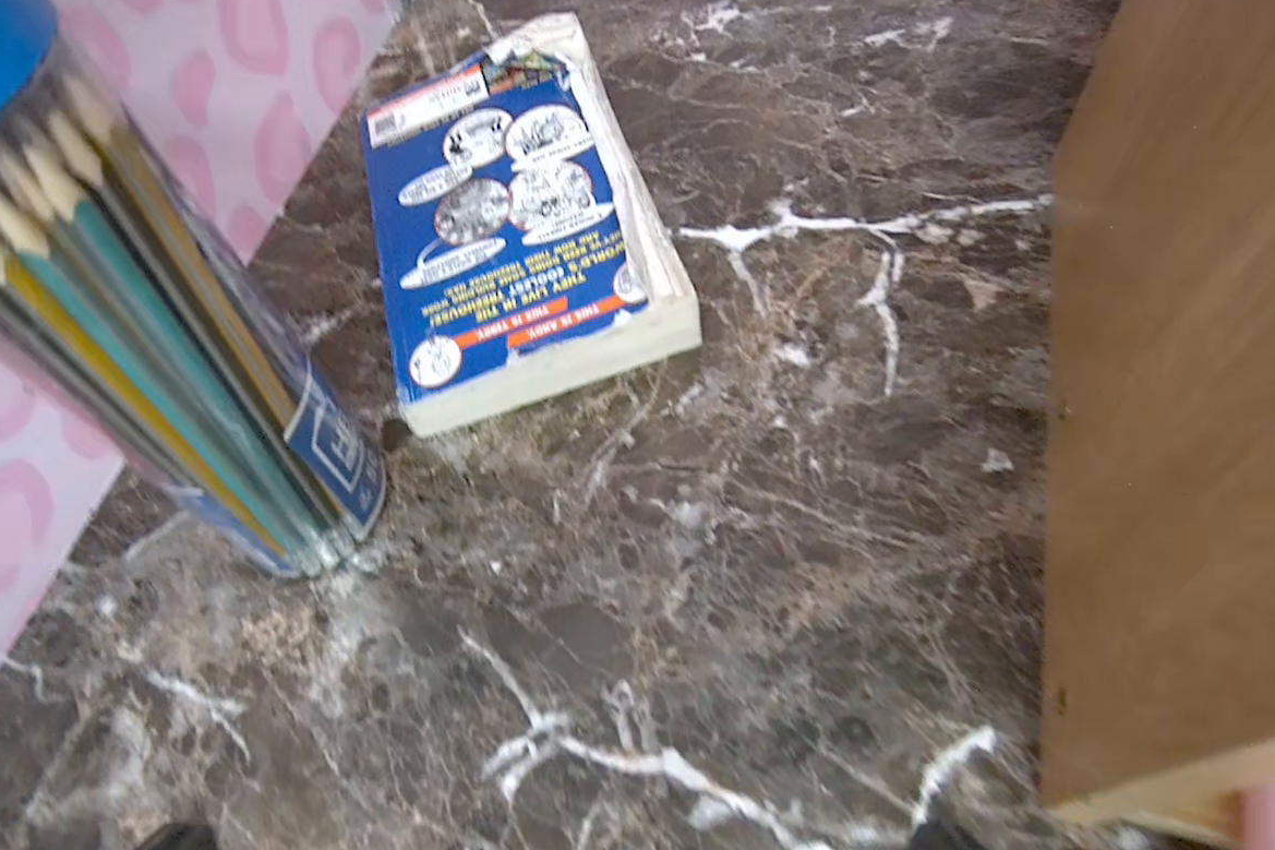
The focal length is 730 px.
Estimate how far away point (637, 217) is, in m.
0.31
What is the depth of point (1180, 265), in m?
0.20
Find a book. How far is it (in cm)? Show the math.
Position in the image: (540, 296)
Opposite edges: (380, 264), (640, 174)
Size in the image = √((640 − 380)² + (264 − 174)²) = 275 px
Physical size ≈ 12.6 cm
Distance from the camera = focal length × physical size ÷ size in the image = 730 × 12.6 ÷ 275 = 33.4 cm
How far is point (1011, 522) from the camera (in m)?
0.26
